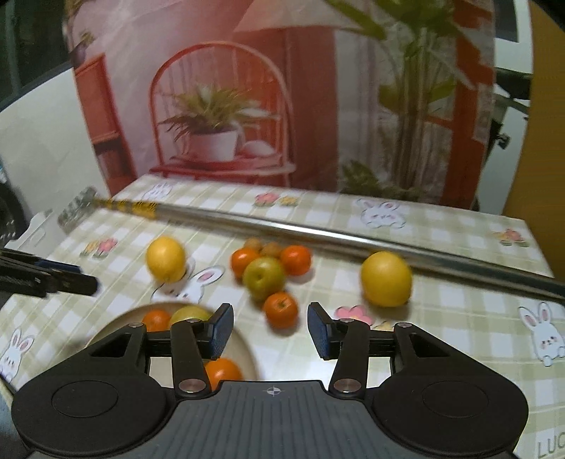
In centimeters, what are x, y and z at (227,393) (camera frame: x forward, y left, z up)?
(5.5, 1.1, -3.5)

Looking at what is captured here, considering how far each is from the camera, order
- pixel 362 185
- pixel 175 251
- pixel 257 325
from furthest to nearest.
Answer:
pixel 362 185, pixel 175 251, pixel 257 325

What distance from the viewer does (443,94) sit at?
0.44 metres

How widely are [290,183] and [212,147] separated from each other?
0.25m

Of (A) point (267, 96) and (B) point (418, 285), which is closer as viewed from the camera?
(B) point (418, 285)

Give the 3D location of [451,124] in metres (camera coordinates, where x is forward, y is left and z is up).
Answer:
(0.480, -0.434, 0.298)

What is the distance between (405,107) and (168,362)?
0.67m

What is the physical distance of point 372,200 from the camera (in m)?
0.47

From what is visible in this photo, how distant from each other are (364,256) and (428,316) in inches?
4.46

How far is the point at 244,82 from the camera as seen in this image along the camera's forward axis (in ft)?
1.85

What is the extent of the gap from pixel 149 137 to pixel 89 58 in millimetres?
402

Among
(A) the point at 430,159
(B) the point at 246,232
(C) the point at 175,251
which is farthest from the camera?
(A) the point at 430,159

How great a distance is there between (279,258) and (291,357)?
5.07 inches

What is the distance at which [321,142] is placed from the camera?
0.63 meters

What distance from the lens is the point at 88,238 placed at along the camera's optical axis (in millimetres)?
451

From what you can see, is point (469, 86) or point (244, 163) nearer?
point (469, 86)

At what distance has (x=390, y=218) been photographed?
0.41m

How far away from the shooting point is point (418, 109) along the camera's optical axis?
19.35 inches

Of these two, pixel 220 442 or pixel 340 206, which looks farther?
pixel 340 206

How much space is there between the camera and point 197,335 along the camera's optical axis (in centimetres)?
9.5

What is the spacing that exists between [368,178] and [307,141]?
189 millimetres

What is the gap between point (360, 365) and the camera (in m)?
0.07

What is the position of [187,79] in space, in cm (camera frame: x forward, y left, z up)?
(58.1, 23.1, 45.2)
